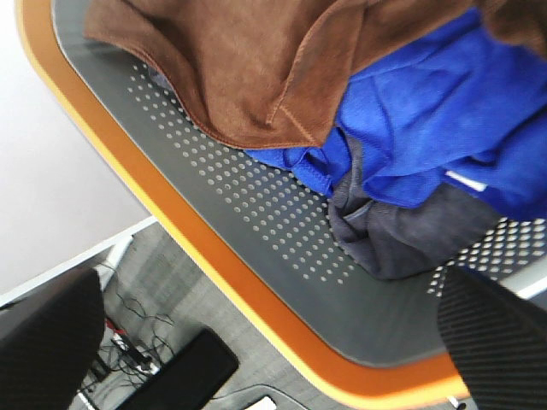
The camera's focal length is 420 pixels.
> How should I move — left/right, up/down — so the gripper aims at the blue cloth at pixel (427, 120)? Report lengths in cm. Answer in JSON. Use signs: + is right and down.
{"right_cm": 10.7, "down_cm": -1.3}
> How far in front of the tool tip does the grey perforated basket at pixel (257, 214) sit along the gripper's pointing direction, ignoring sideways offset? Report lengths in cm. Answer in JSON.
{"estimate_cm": 19.8}
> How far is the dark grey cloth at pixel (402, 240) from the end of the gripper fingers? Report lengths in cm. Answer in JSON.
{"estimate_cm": 22.9}
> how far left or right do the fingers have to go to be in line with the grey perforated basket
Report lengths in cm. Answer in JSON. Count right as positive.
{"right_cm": -0.8}
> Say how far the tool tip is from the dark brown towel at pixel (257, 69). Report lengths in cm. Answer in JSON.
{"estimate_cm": 22.8}
